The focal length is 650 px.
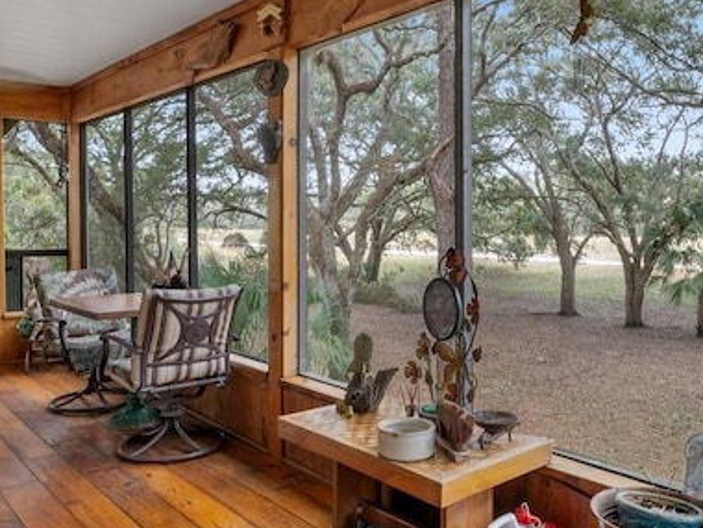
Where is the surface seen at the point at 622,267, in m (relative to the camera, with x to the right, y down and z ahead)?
(1.11, 0.01, 2.58)

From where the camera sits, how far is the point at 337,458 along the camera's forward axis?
230cm

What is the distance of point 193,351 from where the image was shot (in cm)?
363

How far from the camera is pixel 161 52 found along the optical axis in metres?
4.65

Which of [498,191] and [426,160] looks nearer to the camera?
[498,191]

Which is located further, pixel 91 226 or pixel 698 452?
pixel 91 226

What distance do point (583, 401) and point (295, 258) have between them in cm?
166

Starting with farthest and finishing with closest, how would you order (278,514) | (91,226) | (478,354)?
(91,226) > (278,514) > (478,354)

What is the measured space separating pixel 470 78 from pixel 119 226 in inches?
166

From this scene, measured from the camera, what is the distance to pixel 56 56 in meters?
5.04

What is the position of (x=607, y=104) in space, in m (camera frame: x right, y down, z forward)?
(1.10, -0.68, 2.66)

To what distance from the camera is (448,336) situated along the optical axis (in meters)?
2.29

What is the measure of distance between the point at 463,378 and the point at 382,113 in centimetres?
234

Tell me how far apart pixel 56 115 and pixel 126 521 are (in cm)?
457

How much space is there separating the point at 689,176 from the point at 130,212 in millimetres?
4554

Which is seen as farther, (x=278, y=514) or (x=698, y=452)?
(x=278, y=514)

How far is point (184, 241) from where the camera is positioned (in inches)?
192

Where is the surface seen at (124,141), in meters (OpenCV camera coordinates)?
(-1.91, -1.04, 5.57)

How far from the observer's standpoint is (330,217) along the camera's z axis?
4.27 m

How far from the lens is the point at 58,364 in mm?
6030

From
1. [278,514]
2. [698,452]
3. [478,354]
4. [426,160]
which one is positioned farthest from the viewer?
[426,160]

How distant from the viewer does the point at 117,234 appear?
19.5 feet

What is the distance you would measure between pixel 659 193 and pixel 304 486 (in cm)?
212
